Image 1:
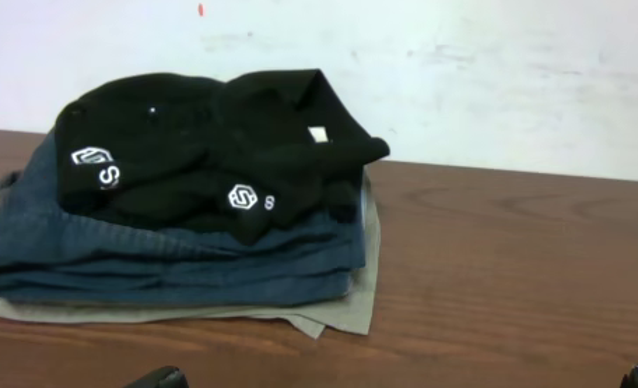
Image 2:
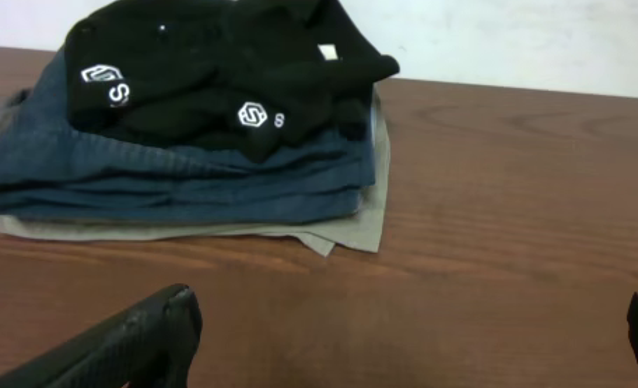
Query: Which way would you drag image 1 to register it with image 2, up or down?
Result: up
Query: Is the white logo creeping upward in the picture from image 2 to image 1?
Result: no
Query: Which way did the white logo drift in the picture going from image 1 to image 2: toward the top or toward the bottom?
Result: toward the top
